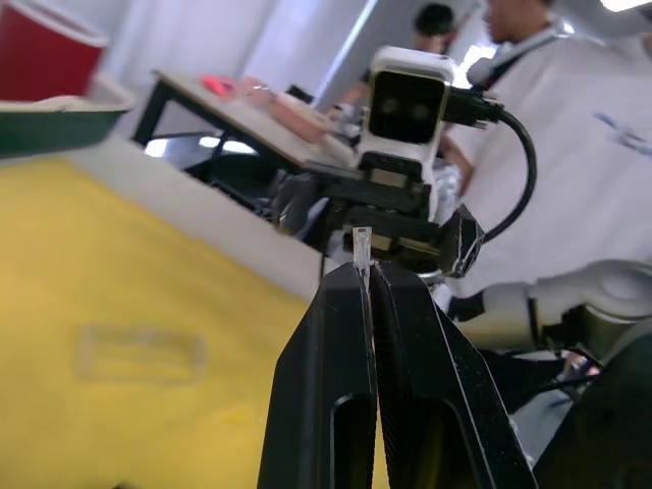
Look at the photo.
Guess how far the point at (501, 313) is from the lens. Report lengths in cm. 35.9 centimetres, roughly.
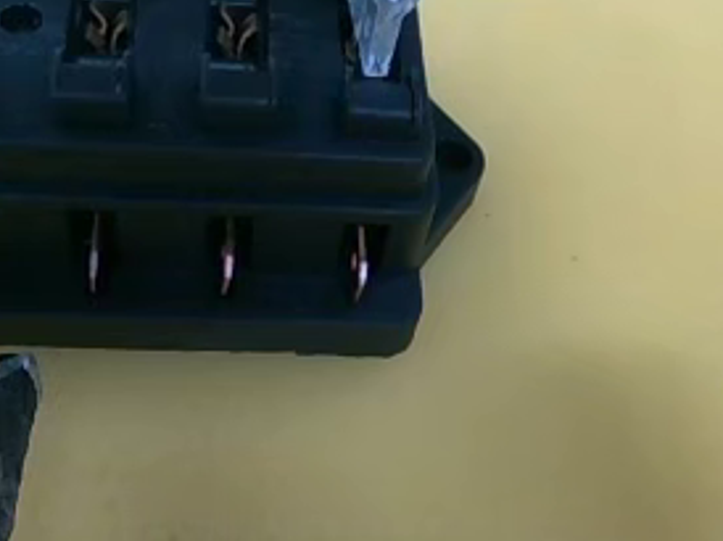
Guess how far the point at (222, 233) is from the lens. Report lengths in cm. 11.0 centimetres, roughly.
